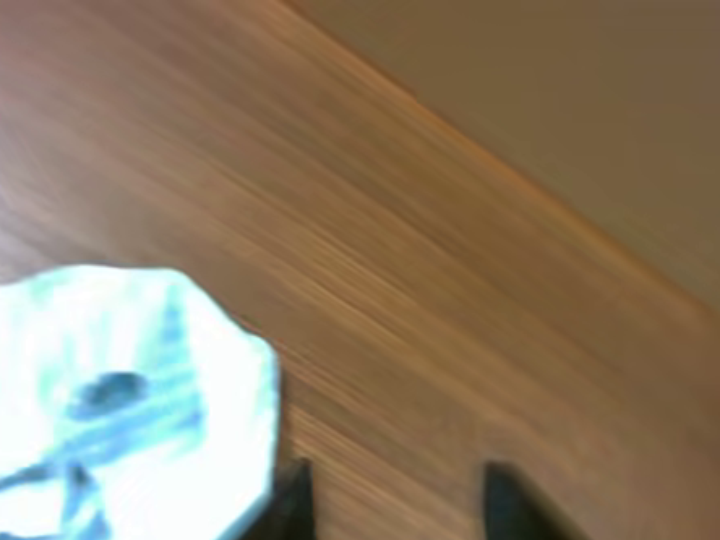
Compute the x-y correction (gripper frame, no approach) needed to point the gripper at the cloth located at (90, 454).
Left: 14.2 cm, down: 9.0 cm.

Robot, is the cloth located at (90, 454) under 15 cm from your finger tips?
Nope.

